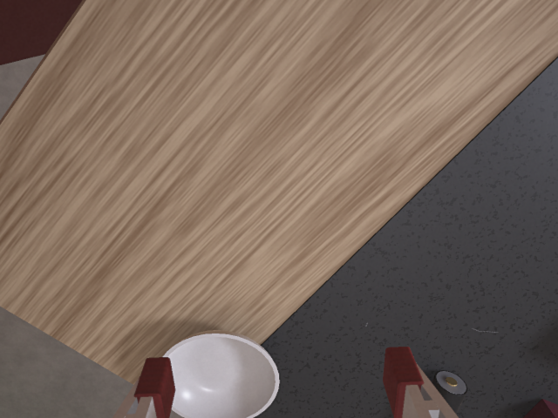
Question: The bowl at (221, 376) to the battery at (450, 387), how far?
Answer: 180 mm

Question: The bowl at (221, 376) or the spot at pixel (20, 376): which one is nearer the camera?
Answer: the bowl at (221, 376)

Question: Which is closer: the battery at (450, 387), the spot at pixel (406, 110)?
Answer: the spot at pixel (406, 110)

